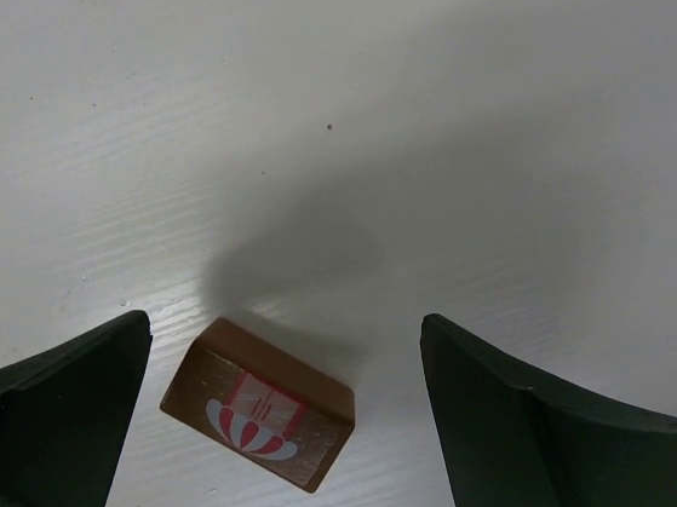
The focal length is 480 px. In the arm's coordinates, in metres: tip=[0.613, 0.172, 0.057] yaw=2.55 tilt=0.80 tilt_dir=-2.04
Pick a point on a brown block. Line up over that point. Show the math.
Brown block: pixel (257, 403)
Spot straight below the gripper: (297, 308)
Gap right in the image ~ -0.010 m
Gap up in the image ~ -0.027 m
Image right, in the arm's axes = (cos(yaw), sin(yaw)) = (cos(2.55), sin(2.55)) = (-0.830, 0.558)
Image up, in the arm's axes = (-sin(yaw), cos(yaw)) = (-0.558, -0.830)
Move = gap right * image right + gap up * image up = -0.010 * (-0.830, 0.558) + (-0.027) * (-0.558, -0.830) = (0.023, 0.017) m
Goal = tip + move = (0.613, 0.172) + (0.023, 0.017) = (0.636, 0.189) m
Distance to move = sqrt(0.023**2 + 0.017**2) = 0.029 m
Lined up to begin with (within 0.02 m)? 0.029 >= 0.02, so no
